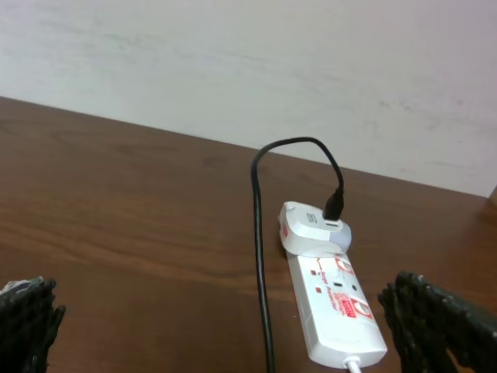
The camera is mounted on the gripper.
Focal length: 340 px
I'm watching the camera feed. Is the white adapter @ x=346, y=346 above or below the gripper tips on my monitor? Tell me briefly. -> The white adapter @ x=346, y=346 appears below the gripper tips in the picture.
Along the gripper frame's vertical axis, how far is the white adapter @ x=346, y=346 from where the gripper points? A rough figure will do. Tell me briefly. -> It's 15 cm down.
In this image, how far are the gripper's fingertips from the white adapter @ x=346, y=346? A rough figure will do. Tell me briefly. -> My estimate: 22 cm.
